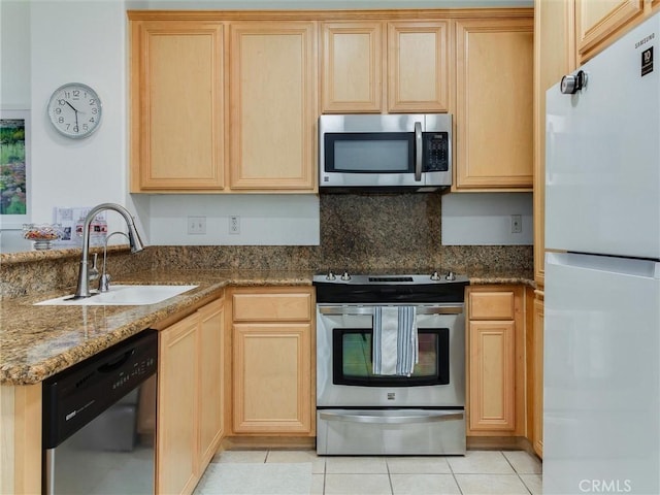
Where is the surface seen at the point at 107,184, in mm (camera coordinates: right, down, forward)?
(-1266, -361, 2592)

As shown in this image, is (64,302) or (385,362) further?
(385,362)

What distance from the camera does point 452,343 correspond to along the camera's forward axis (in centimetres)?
234

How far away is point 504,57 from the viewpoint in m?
2.59

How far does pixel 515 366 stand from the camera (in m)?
2.36

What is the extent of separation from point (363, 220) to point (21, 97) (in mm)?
2339

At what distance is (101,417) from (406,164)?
1929mm

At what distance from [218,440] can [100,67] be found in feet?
6.98

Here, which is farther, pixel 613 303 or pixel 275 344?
pixel 275 344

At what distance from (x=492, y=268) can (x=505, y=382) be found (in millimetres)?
774

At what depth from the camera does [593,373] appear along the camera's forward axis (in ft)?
4.12

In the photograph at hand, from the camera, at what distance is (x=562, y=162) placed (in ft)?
4.75

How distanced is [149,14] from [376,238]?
6.16ft

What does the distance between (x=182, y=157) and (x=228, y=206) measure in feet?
1.47

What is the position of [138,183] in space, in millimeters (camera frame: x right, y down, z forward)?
(-1119, -377, 2660)

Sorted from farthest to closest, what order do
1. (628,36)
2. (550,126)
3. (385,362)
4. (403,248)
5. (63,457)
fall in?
(403,248)
(385,362)
(550,126)
(628,36)
(63,457)

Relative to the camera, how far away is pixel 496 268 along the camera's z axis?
2.88 metres

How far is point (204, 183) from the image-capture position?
8.72ft

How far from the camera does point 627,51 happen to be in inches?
44.3

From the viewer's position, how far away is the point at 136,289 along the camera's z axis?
7.09ft

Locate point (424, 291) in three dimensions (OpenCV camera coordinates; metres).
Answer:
(0.48, 0.22, 2.32)

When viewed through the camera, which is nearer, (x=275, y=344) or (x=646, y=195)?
(x=646, y=195)

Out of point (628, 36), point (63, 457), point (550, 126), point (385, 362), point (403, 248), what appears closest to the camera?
point (63, 457)
